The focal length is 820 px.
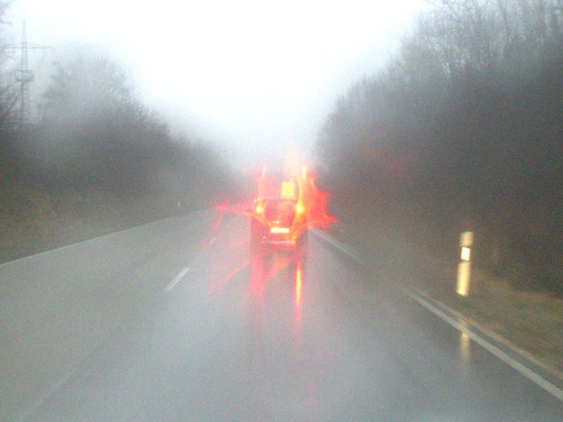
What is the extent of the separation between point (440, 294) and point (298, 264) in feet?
34.0

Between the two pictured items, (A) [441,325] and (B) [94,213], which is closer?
(A) [441,325]

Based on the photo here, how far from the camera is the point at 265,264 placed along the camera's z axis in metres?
22.8

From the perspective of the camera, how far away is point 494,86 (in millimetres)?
37655

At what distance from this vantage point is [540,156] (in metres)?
15.3

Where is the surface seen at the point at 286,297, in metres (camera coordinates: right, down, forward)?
(0.13, 2.29, 22.89)

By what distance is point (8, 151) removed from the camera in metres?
33.6

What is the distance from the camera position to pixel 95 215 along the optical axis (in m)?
41.8

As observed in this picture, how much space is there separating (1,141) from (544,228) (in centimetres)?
2259

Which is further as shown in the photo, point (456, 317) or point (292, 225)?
point (292, 225)

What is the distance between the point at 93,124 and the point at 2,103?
21.4 metres

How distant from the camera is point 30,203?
3399 cm

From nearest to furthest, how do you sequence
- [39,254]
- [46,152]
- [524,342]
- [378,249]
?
1. [524,342]
2. [39,254]
3. [378,249]
4. [46,152]

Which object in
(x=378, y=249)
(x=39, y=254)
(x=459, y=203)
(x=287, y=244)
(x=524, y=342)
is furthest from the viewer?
(x=287, y=244)

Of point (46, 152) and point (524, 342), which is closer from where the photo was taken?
point (524, 342)

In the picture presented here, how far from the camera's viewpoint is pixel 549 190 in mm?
20615

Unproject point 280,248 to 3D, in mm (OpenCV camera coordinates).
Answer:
(-22, 1001, 22888)

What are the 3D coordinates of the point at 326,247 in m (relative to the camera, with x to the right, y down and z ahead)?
(1.23, 0.95, 22.71)

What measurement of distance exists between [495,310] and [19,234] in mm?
19557

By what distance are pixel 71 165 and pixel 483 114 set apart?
2327 centimetres

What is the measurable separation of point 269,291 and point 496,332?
543 inches

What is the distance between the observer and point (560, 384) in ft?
22.5

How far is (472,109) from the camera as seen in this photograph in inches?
1476
